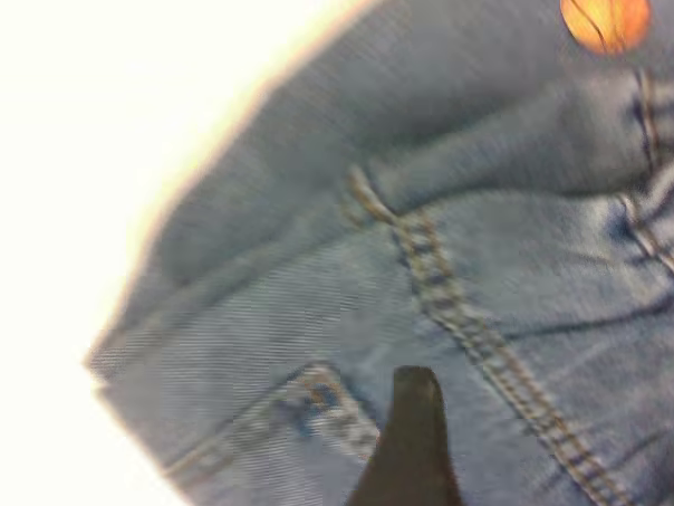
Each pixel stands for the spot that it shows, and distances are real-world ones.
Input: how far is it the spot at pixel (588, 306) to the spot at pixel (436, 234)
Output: 6.6 cm
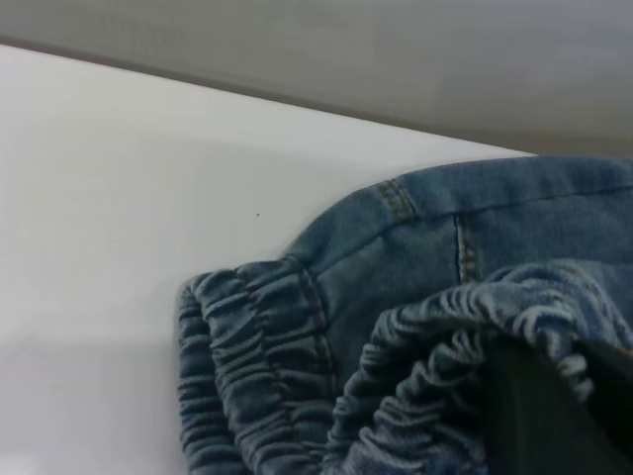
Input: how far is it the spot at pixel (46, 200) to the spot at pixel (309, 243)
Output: 9.6 cm
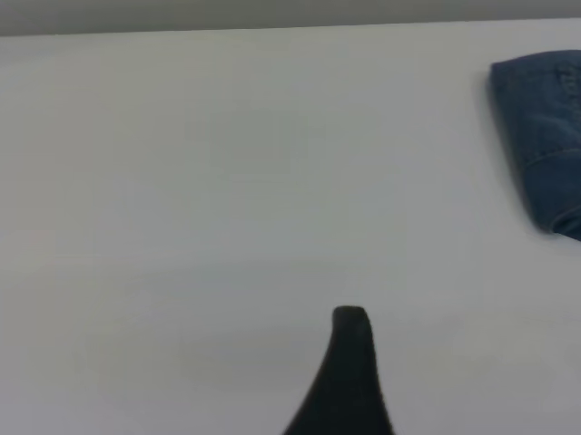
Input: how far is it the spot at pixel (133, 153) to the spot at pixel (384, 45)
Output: 31.5 cm
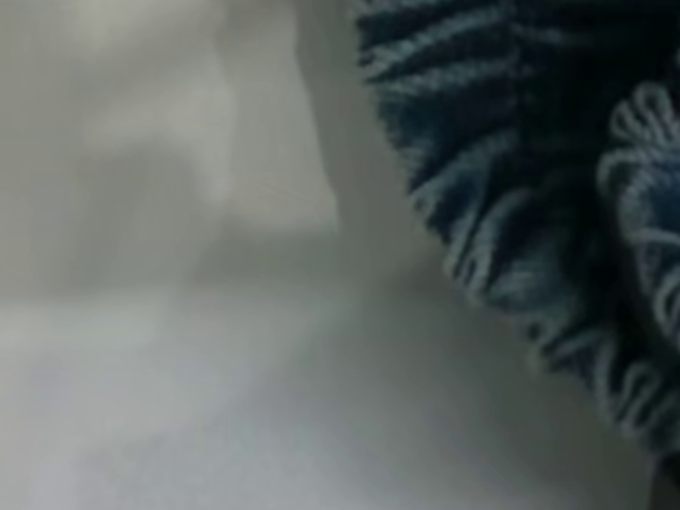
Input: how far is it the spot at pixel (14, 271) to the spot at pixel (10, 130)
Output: 1.8 cm
